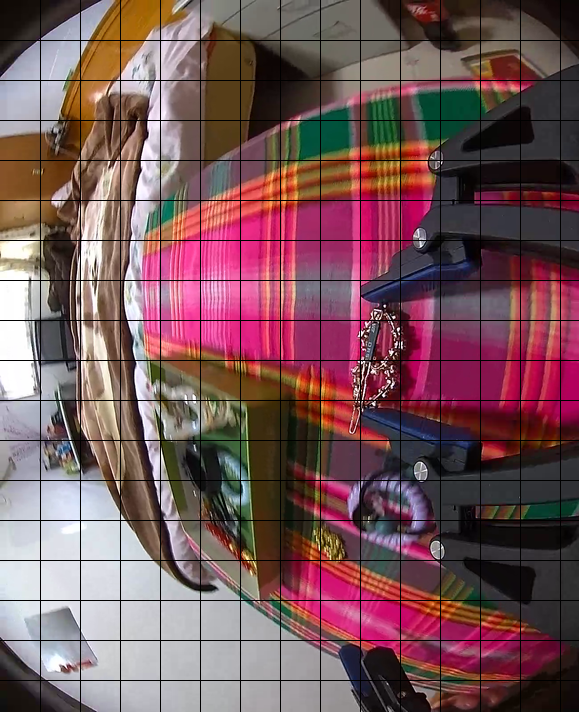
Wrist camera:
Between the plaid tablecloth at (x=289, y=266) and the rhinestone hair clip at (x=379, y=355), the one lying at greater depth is the plaid tablecloth.
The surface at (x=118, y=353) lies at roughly 57.8 cm from the camera.
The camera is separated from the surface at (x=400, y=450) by 8.8 cm.
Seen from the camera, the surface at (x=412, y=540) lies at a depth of 12.4 cm.
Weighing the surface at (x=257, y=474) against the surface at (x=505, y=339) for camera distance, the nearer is the surface at (x=505, y=339).
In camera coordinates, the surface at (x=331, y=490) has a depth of 16.3 cm.
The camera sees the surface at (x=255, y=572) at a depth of 23.6 cm.
